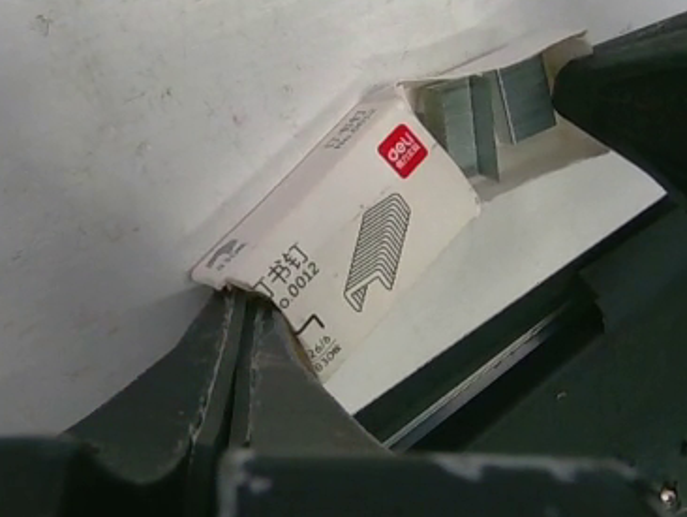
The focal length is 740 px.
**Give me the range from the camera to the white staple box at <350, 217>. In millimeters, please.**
~142 millimeters

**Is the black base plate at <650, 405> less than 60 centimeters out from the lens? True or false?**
true

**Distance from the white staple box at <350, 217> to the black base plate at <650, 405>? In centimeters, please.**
~16.4 centimeters

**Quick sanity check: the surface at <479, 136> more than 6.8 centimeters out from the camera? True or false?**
true

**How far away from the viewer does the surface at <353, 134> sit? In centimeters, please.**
~14.7 centimeters

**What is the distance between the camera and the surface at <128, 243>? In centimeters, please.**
~13.5 centimeters

